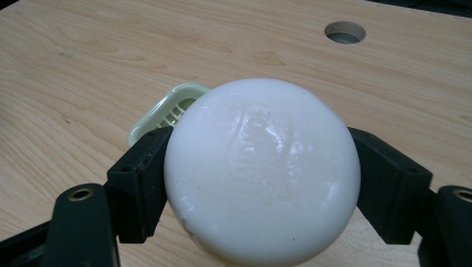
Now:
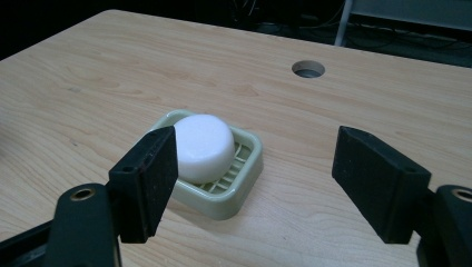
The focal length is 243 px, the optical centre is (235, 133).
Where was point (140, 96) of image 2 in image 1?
[142, 63]
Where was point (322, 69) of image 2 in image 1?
[362, 33]
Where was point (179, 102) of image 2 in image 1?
[189, 72]
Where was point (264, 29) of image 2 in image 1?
out of view
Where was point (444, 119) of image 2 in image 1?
out of view
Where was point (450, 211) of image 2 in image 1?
on the gripper
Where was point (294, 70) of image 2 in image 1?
[327, 34]
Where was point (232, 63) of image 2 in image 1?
[251, 24]
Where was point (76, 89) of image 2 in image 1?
[68, 54]
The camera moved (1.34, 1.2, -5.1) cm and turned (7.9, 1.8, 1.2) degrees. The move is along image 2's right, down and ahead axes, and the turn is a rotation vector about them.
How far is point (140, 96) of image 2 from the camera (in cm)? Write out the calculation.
Same point in image 1: (142, 63)
Lens distortion: small
Without the rotation = (142, 63) rotated by (-7.9, -1.8, -1.2) degrees = (135, 99)
Shift in x = 135 - 140 = -5 px, too small to triangulate
Estimated depth ≈ 35.8 cm
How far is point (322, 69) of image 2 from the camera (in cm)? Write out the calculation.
Same point in image 1: (362, 33)
Lens distortion: small
Without the rotation = (362, 33) rotated by (-7.9, -1.8, -1.2) degrees = (345, 69)
Shift in x = 345 - 322 = 23 px
Pixels from centre = 345 - 235 = 110 px
Depth = (focal length · move right - pixels from centre · move ahead) / shift = (243 · 1.34 - 110 · (-5.1)) / 23 = (325.62 - (-561)) / 23 = 886.62 / 23 = 38.5 cm
